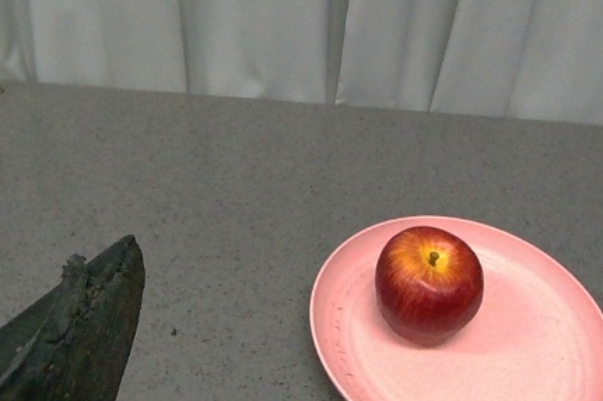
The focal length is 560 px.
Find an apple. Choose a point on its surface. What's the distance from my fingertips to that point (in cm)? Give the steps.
Where the fingertips would meet: pixel (376, 257), depth ≈ 10.2 cm
Apple: pixel (428, 282), depth ≈ 38.8 cm
Forward = object depth - fingertip depth = 38.8 - 10.2 = 28.6 cm
Right of the fingertips ≈ 6.6 cm
Down from the fingertips ≈ 7.0 cm
Total distance = sqrt(forward^2 + right^2 + down^2) = sqrt(28.6^2 + 6.6^2 + 7.0^2) = 30.2 cm
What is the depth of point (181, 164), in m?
0.610
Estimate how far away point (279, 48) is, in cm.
70.9
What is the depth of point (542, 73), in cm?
71.2
